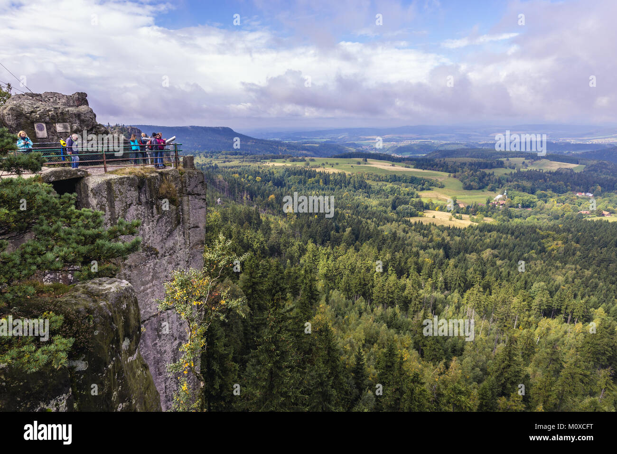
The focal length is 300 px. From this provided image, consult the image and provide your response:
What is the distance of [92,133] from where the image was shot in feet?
78.0

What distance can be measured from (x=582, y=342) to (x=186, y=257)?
82.4 m

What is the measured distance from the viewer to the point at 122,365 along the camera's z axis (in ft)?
34.6

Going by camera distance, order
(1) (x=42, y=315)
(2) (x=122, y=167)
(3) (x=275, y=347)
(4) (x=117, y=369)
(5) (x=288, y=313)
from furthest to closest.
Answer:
(5) (x=288, y=313) > (3) (x=275, y=347) > (2) (x=122, y=167) > (4) (x=117, y=369) > (1) (x=42, y=315)

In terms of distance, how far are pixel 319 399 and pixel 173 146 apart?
28448 millimetres

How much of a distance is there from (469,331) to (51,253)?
83.7m

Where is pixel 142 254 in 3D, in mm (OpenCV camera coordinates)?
(-10529, 1777, 18922)

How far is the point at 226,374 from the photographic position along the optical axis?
3145 centimetres

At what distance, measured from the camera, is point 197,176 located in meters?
21.6

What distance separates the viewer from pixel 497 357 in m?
50.1

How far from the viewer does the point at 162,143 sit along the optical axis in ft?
72.1

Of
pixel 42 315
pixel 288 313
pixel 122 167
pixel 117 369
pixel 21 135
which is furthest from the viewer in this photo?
pixel 288 313

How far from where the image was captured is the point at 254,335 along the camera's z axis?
3994 centimetres

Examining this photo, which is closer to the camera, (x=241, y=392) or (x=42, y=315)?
(x=42, y=315)

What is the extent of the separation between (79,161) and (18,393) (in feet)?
41.7

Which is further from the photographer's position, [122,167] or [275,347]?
[275,347]

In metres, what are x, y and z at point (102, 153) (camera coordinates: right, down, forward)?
(-12.78, -4.57, 18.52)

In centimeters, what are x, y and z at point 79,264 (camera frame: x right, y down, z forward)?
(-801, 129, 1042)

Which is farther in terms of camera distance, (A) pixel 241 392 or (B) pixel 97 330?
(A) pixel 241 392

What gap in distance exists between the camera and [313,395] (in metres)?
31.8

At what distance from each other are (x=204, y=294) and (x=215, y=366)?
575 inches

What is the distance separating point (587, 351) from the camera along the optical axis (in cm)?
6100
